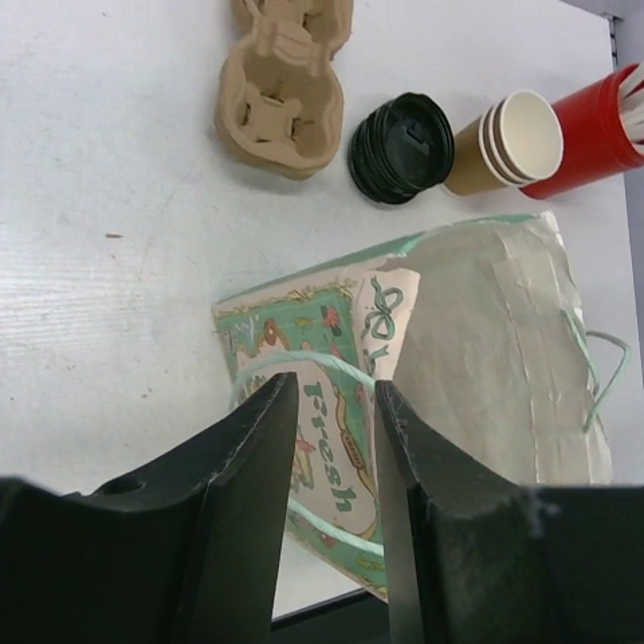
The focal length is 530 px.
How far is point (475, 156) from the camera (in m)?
0.53
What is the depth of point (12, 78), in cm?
39.5
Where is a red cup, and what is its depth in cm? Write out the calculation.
Location: (600, 150)
Edge pixels: (569, 97), (596, 179)
Span in pixels = √((596 - 569)² + (179 - 97)²) = 86 px
Physical span ≈ 9.7 cm
Depth = focal length × physical span / span in pixels = 530 × 9.7 / 86 = 59.8 cm
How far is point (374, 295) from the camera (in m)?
0.25
